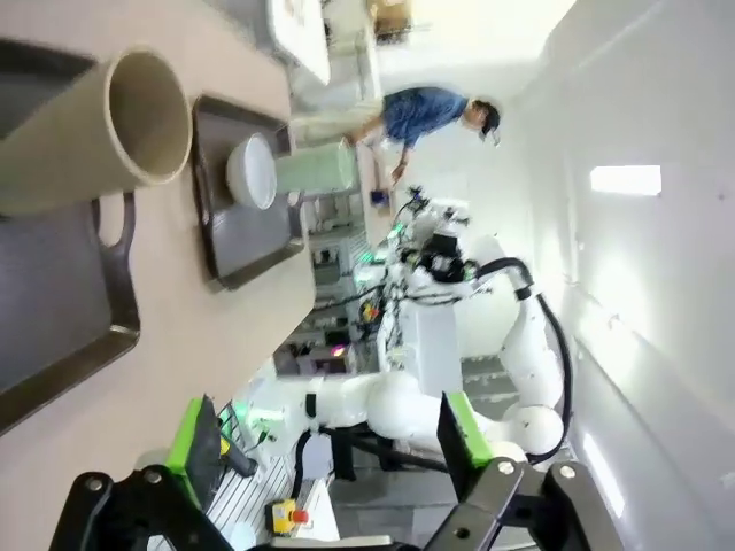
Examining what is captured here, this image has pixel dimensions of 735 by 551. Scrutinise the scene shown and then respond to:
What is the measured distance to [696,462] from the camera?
1674 millimetres

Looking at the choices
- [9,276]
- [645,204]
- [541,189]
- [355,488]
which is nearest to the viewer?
[9,276]

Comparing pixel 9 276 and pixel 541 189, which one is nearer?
pixel 9 276

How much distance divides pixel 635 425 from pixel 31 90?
3.522 meters

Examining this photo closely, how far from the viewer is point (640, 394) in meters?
2.512

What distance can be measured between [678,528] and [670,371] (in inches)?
41.67

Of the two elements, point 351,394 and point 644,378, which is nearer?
point 351,394

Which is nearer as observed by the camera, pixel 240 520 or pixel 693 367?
pixel 240 520

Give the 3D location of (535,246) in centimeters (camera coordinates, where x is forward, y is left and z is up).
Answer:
(508.8, -230.2, 49.5)

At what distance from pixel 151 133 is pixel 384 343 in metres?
2.397

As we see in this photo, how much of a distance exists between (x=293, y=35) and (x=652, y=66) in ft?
7.498

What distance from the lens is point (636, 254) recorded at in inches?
100.10

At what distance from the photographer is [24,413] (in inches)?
8.78

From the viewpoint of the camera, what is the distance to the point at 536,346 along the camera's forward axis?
2.792 feet

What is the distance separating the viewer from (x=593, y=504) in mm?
78

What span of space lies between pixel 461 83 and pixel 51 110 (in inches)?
193.19

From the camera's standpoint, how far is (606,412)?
308.8 centimetres

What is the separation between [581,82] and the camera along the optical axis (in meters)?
3.006

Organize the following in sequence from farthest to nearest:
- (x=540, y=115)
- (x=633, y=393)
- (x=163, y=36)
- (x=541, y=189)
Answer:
(x=541, y=189) > (x=540, y=115) > (x=633, y=393) > (x=163, y=36)

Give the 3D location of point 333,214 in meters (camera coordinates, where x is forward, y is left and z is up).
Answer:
(4.377, 0.268, 0.745)

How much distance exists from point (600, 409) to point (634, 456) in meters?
0.785

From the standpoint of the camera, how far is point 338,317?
253.6cm

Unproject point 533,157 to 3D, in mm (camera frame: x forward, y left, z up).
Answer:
(4780, -2198, 1592)
